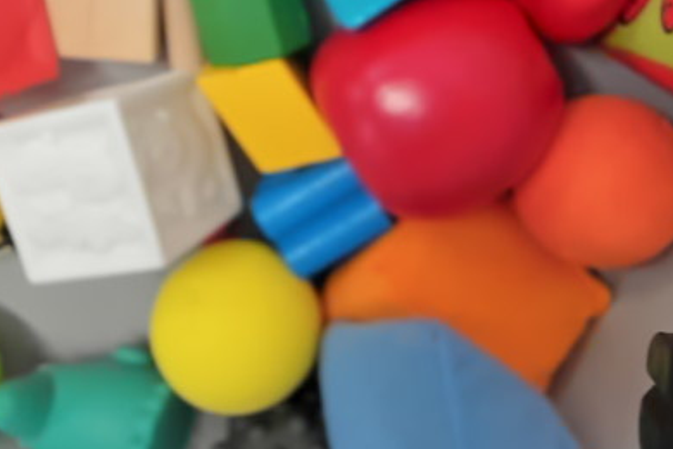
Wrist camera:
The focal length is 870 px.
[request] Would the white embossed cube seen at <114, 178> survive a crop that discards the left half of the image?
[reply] No
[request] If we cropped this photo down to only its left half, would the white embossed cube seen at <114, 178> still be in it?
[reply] Yes
